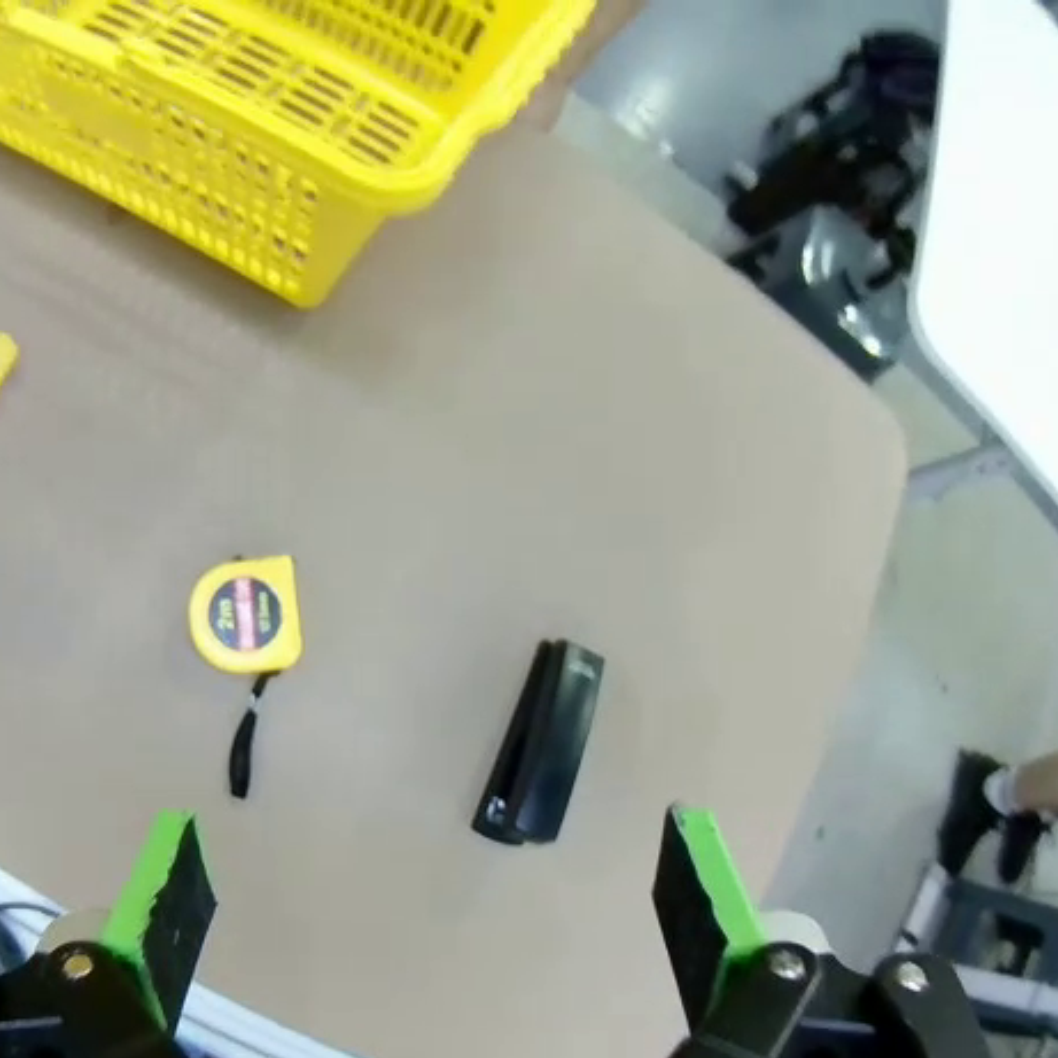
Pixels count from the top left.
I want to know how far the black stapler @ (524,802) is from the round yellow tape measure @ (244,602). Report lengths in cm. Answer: 17.9 cm
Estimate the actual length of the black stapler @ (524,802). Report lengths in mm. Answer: 116 mm
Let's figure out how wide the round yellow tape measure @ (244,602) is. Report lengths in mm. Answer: 56 mm
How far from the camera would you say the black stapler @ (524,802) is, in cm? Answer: 42.0 cm
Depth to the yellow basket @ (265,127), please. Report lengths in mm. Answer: 283 mm
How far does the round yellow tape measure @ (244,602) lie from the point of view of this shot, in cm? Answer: 42.6 cm
